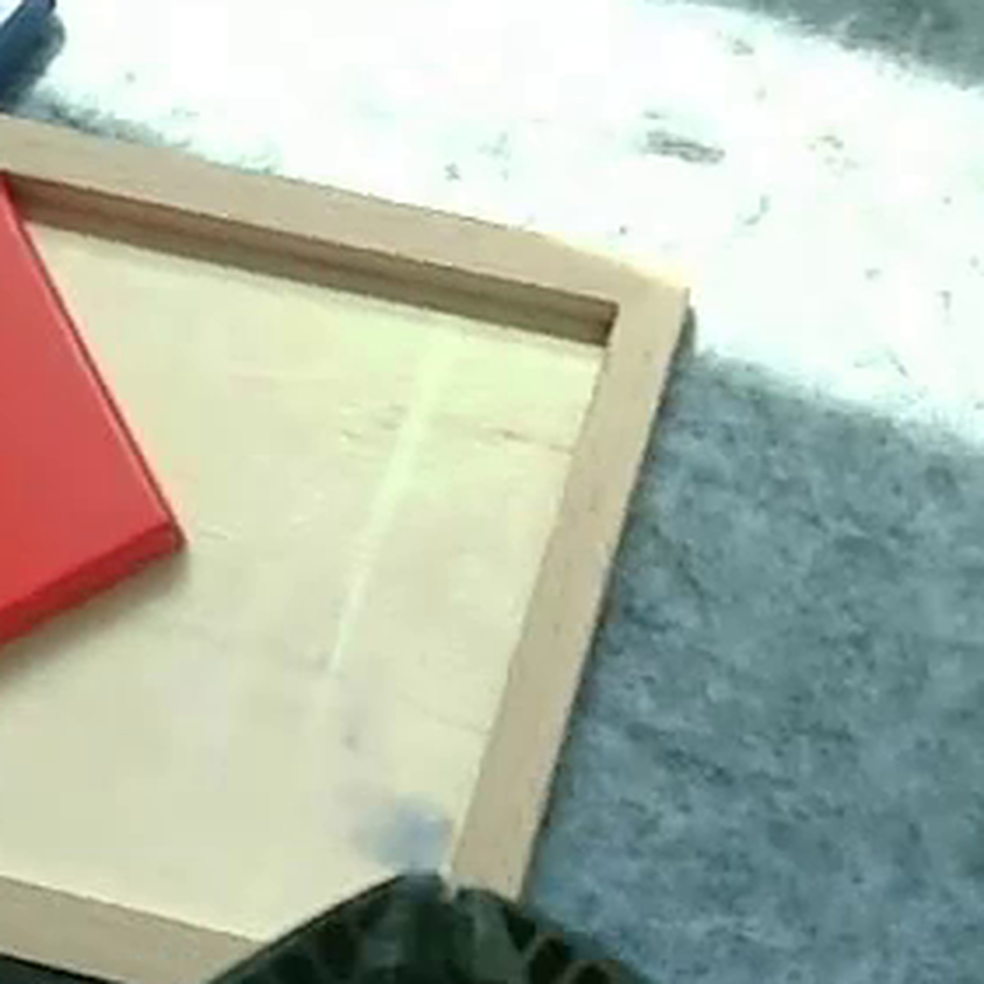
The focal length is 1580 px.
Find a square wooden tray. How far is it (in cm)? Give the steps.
Pixel: (386, 404)
Opposite edges: (46, 960), (270, 179)
Span in the image = sqrt((270 - 46)^2 + (960 - 179)^2) = 812 px
Actual span: about 12.1 cm
Depth = focal length * actual span / span in the image = 1580 * 12.1 / 812 = 23.5 cm
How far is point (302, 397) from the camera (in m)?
0.240
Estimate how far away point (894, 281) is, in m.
0.245
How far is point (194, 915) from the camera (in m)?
0.216
